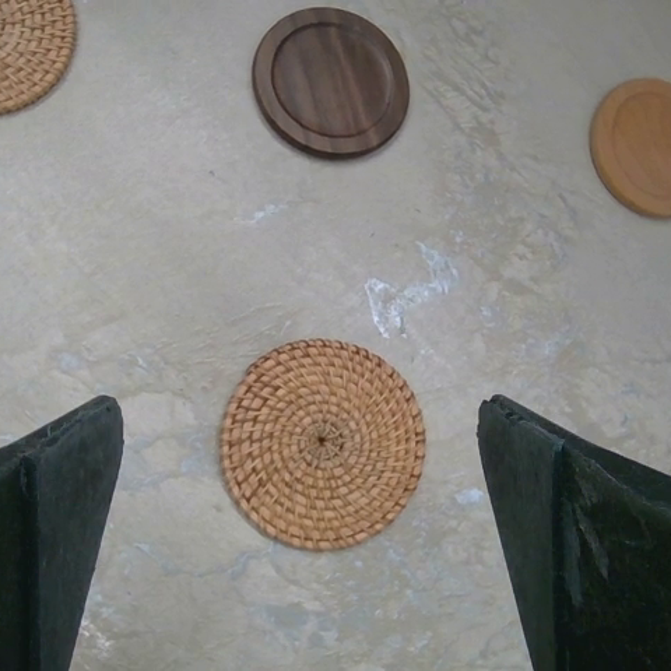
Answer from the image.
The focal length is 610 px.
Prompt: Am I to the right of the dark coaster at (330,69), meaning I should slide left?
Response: Nope.

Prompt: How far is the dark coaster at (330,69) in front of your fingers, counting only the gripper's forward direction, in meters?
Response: Approx. 0.251 meters.

